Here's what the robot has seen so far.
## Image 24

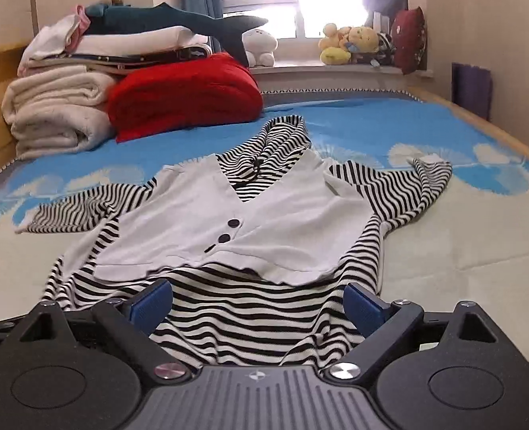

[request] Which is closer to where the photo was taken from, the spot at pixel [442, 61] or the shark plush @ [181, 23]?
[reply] The shark plush @ [181, 23] is nearer.
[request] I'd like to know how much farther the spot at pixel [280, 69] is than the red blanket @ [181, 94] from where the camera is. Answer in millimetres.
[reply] 436 mm, approximately.
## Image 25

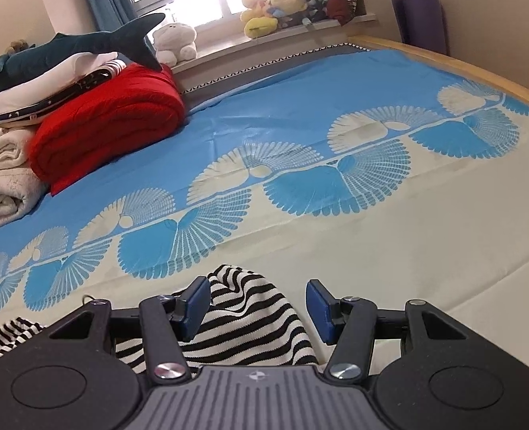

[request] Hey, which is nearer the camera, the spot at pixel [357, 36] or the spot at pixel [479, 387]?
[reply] The spot at pixel [479, 387] is the nearer one.
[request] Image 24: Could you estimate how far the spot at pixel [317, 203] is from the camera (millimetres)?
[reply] Approximately 546 mm.
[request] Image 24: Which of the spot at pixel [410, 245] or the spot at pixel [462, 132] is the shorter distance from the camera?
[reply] Should be the spot at pixel [410, 245].
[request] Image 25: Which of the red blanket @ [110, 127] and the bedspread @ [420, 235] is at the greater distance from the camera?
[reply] It would be the red blanket.
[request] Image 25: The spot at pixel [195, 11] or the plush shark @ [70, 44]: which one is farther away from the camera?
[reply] The spot at pixel [195, 11] lies farther out.
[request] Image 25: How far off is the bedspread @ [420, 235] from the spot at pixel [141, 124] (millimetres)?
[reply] They're about 845 mm apart.
